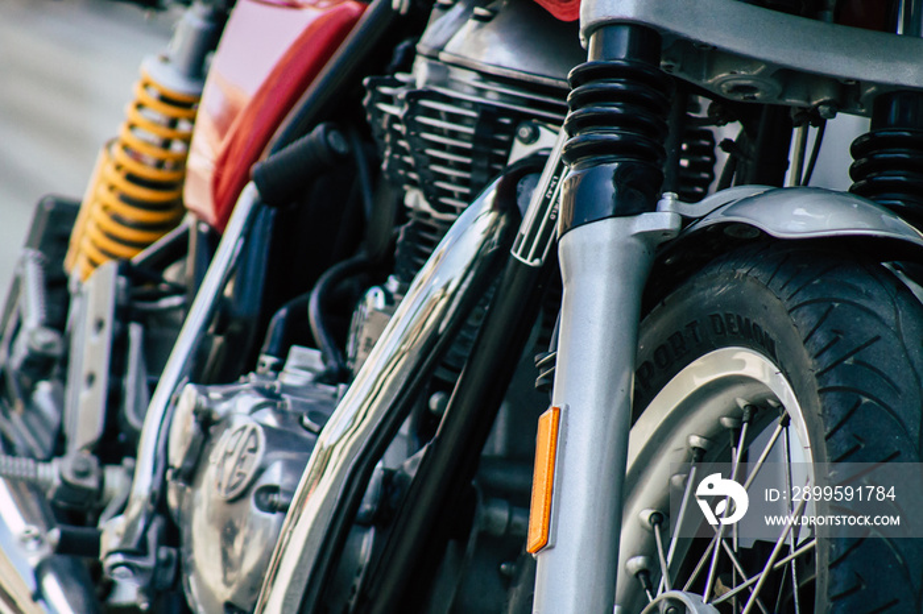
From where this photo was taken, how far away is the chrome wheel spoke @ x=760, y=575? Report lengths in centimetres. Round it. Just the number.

141

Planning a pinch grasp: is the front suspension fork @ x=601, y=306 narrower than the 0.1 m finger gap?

Yep.

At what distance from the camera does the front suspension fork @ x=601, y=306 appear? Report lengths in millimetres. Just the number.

1388

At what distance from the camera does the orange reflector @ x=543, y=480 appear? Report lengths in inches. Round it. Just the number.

55

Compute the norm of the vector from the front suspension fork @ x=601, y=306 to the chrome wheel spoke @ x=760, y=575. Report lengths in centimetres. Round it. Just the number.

25

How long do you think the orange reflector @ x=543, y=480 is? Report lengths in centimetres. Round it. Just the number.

12

